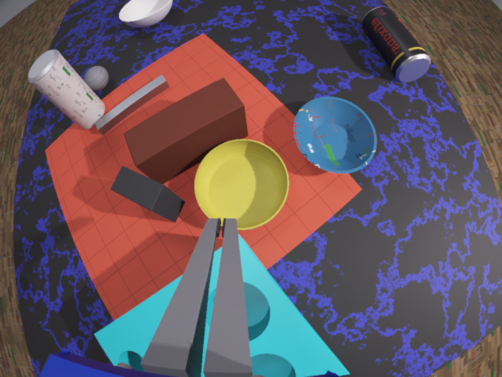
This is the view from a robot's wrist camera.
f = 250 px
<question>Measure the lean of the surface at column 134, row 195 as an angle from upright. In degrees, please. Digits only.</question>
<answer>90</answer>
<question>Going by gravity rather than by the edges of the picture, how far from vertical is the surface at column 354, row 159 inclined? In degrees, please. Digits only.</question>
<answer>45</answer>
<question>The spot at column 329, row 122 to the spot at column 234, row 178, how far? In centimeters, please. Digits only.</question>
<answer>14.0</answer>
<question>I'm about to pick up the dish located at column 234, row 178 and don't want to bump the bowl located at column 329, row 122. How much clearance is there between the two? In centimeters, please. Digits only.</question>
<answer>2.3</answer>
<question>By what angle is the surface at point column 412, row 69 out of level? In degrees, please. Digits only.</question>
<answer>90</answer>
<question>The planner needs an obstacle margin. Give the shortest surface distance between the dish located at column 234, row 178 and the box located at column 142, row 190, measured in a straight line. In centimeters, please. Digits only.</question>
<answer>1.9</answer>
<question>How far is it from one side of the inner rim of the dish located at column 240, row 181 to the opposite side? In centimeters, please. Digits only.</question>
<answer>9.6</answer>
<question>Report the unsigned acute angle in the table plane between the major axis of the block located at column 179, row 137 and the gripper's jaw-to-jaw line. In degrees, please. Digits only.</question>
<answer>29</answer>
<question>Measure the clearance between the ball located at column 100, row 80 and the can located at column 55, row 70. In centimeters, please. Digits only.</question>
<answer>1.3</answer>
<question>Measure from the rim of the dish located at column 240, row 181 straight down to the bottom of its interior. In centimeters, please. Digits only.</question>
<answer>2.5</answer>
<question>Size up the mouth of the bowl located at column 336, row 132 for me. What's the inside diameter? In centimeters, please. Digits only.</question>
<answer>9.5</answer>
